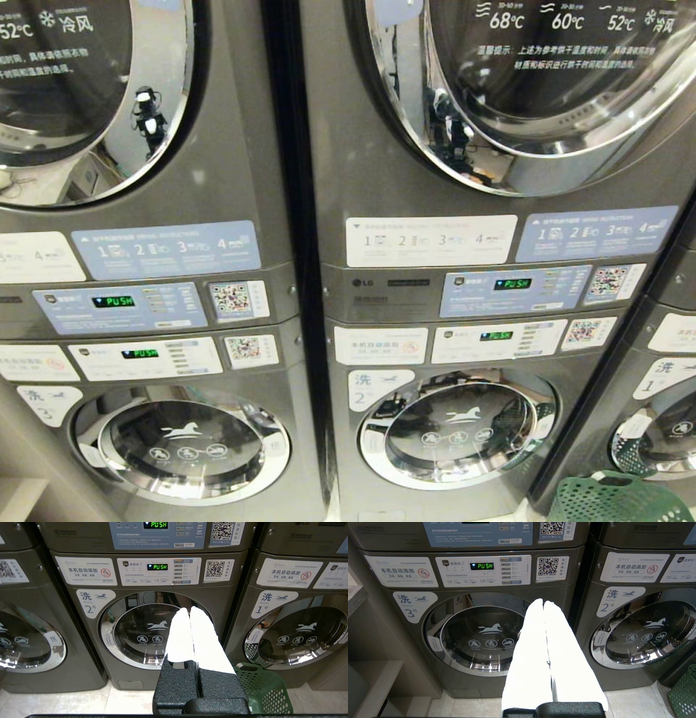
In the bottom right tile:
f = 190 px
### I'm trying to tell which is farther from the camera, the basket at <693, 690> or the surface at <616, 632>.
the basket at <693, 690>

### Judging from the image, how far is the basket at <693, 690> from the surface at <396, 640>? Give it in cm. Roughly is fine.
148 centimeters

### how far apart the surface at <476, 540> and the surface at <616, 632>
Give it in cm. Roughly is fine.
70 centimeters

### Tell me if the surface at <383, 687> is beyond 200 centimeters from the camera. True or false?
false

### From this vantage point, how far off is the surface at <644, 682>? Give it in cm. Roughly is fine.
123 centimeters

